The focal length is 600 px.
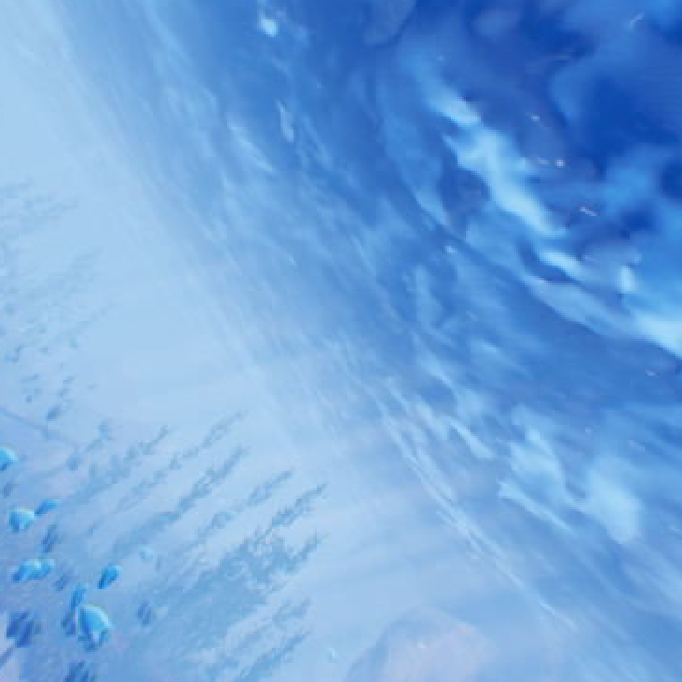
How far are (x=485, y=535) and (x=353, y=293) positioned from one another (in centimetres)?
1137

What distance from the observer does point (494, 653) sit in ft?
81.6

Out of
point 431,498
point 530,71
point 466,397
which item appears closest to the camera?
point 530,71

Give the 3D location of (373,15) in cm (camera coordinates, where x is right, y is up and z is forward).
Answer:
(57, 554, 992)

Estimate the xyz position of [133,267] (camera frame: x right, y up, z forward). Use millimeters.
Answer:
(-26989, 9767, 78597)

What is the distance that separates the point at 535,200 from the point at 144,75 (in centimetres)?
1876

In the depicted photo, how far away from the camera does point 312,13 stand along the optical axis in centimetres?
1134

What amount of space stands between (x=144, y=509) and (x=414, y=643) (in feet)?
61.6

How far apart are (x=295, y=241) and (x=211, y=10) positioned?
7.55 meters

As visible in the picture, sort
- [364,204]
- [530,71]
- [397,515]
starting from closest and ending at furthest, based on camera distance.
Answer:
1. [530,71]
2. [364,204]
3. [397,515]

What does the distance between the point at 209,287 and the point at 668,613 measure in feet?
106

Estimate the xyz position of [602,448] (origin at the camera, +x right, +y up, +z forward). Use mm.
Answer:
(5521, -2231, 12429)

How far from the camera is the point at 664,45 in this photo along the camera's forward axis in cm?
632

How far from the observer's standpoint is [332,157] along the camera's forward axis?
14.3 metres

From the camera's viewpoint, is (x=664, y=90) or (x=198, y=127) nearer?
(x=664, y=90)

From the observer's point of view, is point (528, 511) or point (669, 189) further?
point (528, 511)

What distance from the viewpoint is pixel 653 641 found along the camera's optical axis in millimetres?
16447

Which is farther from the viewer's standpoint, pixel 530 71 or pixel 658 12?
pixel 530 71

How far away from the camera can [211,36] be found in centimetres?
1569

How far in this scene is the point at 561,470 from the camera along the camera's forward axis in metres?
14.6

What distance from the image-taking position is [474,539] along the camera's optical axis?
24893 millimetres

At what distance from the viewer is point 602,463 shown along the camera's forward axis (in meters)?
12.8

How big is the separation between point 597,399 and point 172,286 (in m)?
49.8
